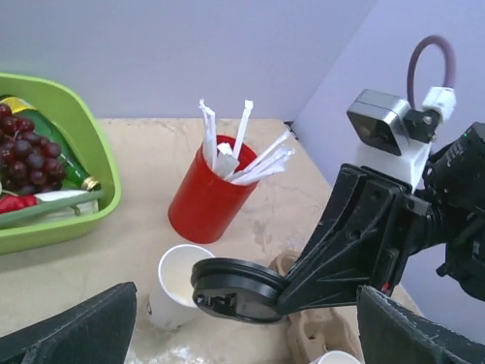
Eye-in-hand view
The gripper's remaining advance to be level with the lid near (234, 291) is 0.074 metres.
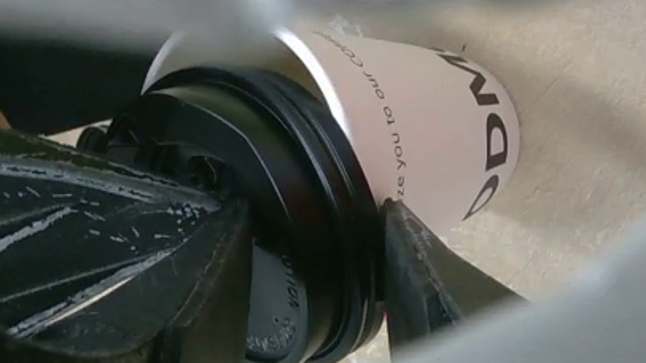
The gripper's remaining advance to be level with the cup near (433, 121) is 0.031 metres.
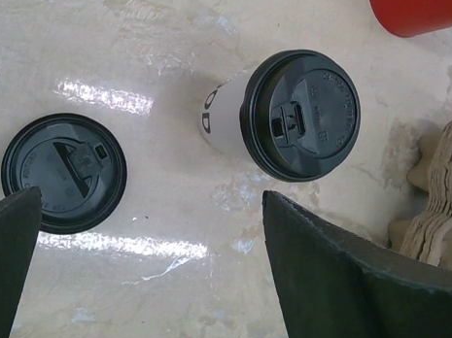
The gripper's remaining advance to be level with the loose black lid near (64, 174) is 0.096 metres.
